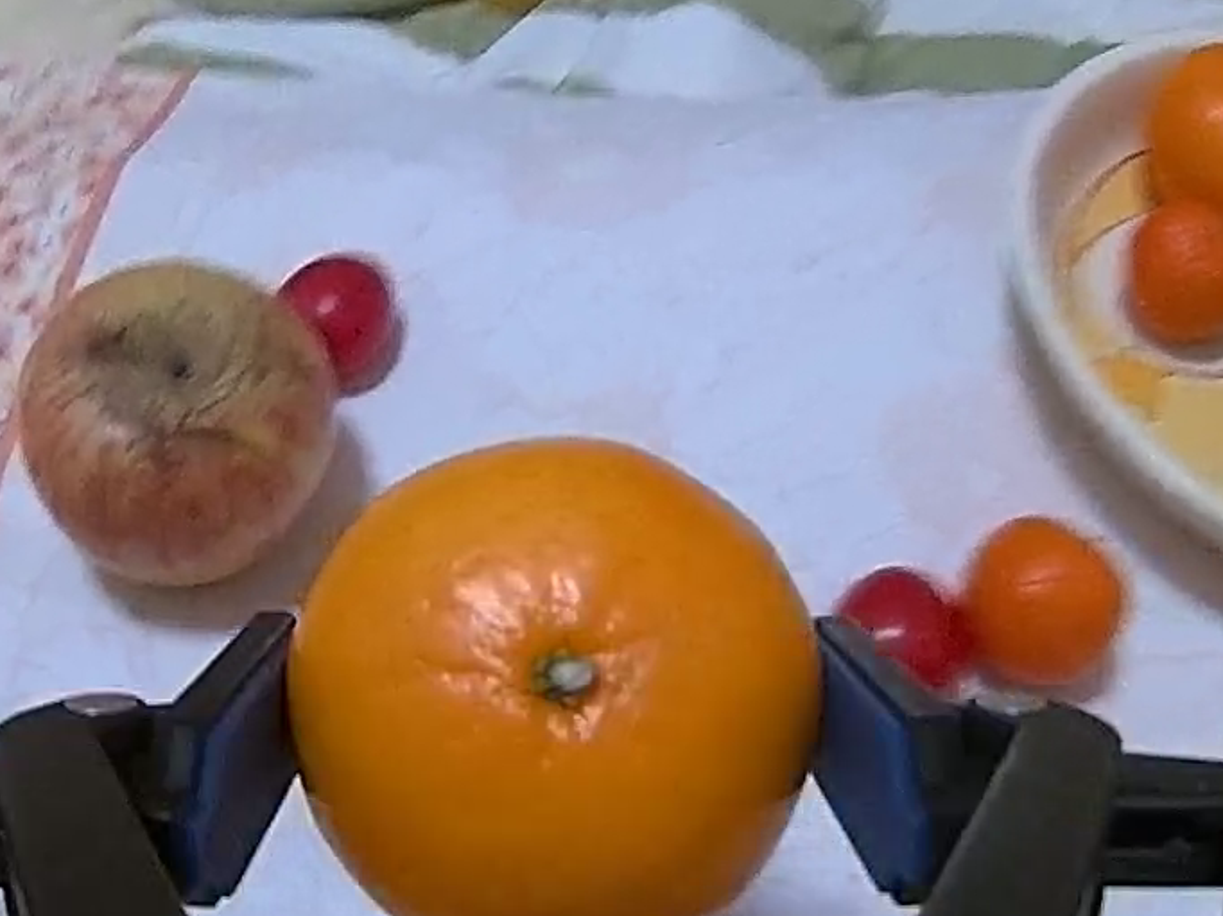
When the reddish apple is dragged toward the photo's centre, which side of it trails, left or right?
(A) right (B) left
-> B
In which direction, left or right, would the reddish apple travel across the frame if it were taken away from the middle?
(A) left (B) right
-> A
